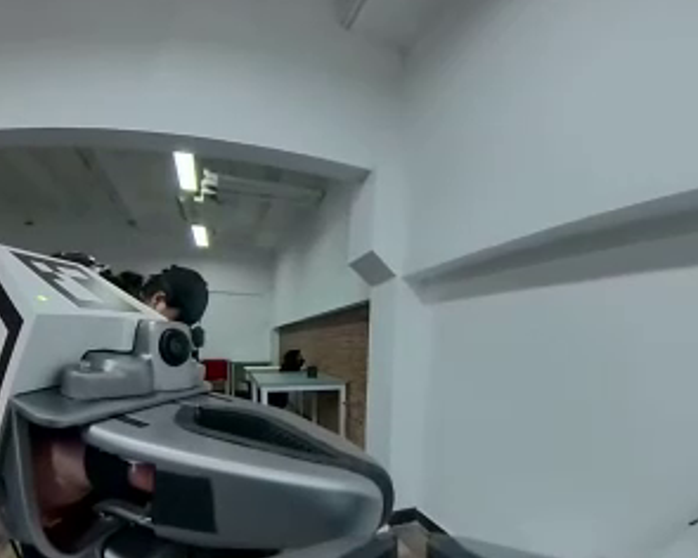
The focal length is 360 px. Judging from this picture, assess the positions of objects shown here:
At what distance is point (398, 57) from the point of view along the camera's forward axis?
9.061 ft

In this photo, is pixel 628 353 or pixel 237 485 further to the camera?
pixel 628 353

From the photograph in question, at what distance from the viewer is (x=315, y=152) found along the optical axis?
2.419 metres

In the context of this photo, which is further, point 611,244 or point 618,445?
point 611,244

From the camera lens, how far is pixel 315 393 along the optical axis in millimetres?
4561

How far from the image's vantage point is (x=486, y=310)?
173.6 centimetres

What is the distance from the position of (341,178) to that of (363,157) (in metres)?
0.256

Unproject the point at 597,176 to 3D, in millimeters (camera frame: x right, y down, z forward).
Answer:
(829, -392, 1053)

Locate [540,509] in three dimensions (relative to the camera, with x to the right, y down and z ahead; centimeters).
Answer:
(81.3, 97.4, 116.8)

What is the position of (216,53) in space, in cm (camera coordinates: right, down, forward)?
(-90.8, -153.2, 227.2)

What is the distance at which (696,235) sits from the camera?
0.807 meters

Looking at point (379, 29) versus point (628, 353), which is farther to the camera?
point (379, 29)

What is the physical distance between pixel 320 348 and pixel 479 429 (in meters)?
3.168

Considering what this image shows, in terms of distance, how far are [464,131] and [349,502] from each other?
81.70 inches

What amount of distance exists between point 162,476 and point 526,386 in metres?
1.602

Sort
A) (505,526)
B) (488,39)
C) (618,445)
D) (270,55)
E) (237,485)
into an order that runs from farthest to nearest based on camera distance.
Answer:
(270,55) > (488,39) > (505,526) > (618,445) > (237,485)

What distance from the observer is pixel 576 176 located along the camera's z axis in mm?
1144

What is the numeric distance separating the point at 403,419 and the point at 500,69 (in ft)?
6.921

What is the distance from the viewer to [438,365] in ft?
6.810

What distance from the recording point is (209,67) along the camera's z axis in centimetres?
224.8

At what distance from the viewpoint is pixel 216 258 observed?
6.282 meters

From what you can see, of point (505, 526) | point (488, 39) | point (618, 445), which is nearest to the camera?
point (618, 445)

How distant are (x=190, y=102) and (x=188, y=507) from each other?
2.591 meters
